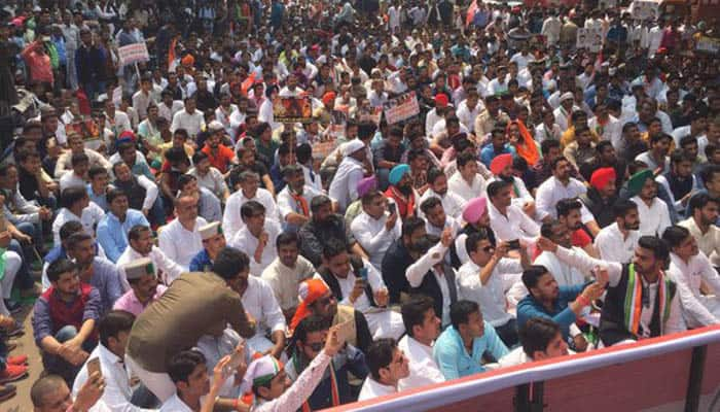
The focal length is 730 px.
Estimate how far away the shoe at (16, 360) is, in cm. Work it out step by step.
Edge pixels: (5, 359), (27, 359)
Real size across the line of sight ≈ 16.4 cm
Size in pixels = 27 − 5 = 22 px
Distance = focal length × real size ÷ size in pixels = 730 × 16.4 ÷ 22 = 544.2 cm
